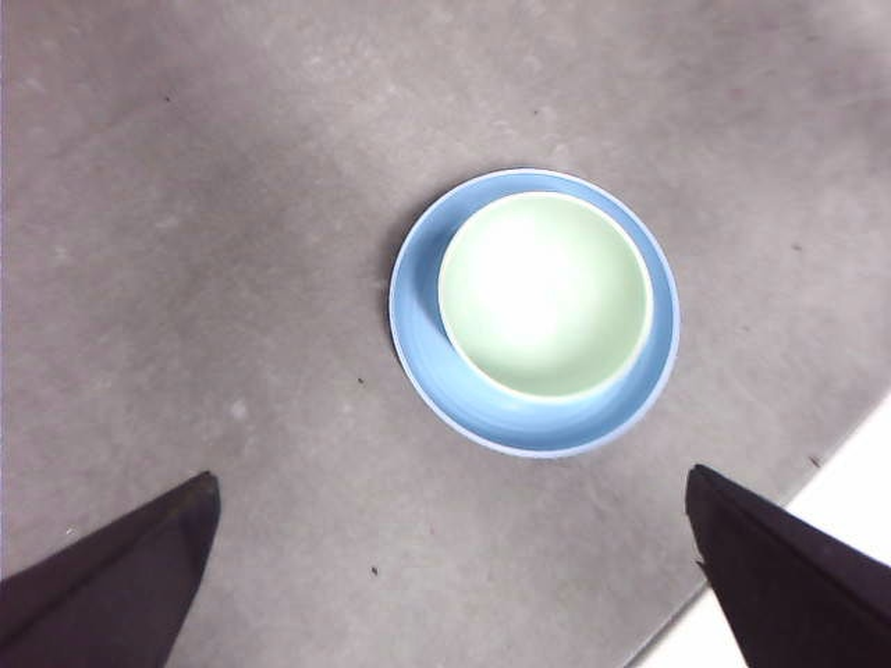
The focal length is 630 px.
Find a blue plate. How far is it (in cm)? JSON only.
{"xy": [515, 425], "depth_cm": 42.7}
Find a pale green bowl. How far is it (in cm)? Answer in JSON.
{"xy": [546, 291], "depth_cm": 45.4}
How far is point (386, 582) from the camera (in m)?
0.405
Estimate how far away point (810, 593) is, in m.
0.084
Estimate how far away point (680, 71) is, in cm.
50.7
